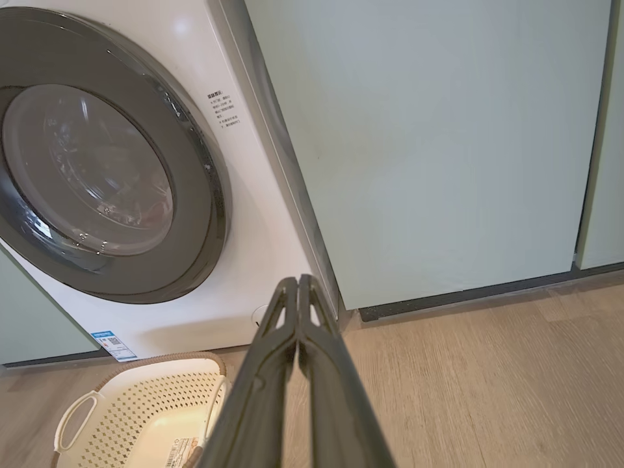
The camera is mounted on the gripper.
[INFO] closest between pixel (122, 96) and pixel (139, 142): pixel (122, 96)
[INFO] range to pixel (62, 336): 30.3 in
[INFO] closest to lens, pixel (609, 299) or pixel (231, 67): pixel (231, 67)
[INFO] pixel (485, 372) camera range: 22.0 in
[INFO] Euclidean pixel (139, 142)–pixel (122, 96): 3.3 in
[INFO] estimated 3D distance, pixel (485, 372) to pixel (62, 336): 38.3 in
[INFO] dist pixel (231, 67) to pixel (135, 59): 4.6 in
